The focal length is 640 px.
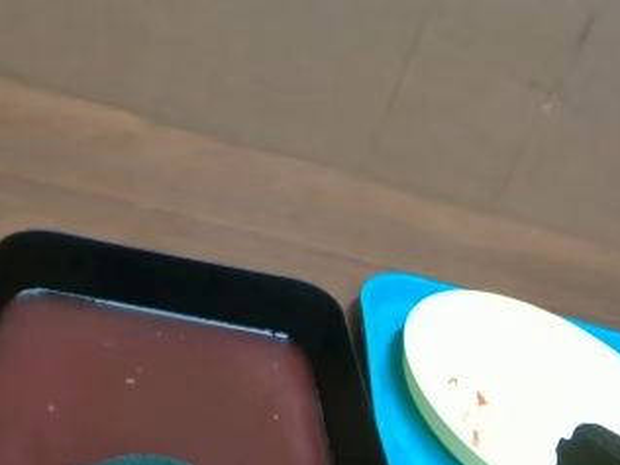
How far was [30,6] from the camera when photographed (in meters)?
0.535

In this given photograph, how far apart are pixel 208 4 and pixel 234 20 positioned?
0.026 metres

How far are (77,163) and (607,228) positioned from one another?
0.550 m

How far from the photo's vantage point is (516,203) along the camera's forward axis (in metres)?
0.684

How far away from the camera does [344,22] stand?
1.872ft

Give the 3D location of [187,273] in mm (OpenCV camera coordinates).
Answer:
(-67, 22, 344)

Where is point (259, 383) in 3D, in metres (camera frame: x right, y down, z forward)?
(-0.027, 0.080, 0.340)

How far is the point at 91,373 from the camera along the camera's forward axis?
0.990ft

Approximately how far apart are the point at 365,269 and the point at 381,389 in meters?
0.133

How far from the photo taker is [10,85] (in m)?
0.551

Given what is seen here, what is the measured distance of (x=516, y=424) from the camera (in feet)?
1.260

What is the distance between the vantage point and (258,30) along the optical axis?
567 mm

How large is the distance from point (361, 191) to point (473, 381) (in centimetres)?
24.9

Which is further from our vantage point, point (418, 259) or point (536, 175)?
point (536, 175)

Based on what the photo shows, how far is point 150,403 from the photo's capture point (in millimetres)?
301

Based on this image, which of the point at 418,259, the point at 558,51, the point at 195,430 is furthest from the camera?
the point at 558,51

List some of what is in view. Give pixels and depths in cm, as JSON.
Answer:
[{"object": "back plate", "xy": [534, 403], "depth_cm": 40.8}]

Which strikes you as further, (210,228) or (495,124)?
(495,124)
